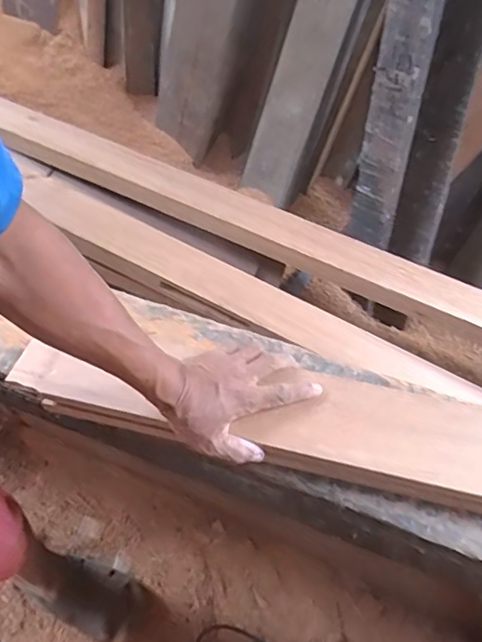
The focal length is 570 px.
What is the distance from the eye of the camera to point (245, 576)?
1.088 metres

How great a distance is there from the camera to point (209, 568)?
110.3cm

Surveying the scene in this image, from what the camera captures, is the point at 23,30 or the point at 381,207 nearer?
the point at 381,207

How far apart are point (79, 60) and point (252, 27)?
39.8cm

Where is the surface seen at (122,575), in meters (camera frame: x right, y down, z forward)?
(-0.226, 0.485, 1.105)

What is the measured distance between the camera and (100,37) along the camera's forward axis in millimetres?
1149

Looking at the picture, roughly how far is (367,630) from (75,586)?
52.1 centimetres

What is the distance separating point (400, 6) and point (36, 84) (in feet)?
2.395

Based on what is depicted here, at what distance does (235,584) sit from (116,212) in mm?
724

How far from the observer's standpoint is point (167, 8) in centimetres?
108.6

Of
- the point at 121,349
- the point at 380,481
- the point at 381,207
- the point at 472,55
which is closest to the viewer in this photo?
the point at 121,349

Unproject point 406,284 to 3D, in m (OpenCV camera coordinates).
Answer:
(0.276, -0.063, 0.937)

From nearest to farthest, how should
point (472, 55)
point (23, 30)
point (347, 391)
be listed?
1. point (347, 391)
2. point (472, 55)
3. point (23, 30)

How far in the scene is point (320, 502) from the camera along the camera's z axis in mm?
612

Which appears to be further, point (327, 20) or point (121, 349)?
point (327, 20)

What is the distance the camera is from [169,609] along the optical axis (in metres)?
1.068

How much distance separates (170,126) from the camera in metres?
1.166

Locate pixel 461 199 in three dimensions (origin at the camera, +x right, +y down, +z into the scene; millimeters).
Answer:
(434, -241, 1102)

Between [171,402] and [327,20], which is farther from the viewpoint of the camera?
[327,20]

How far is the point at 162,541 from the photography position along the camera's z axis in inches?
44.80

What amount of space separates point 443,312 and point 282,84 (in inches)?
19.57

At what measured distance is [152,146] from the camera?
119.0cm

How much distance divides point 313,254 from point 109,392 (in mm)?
464
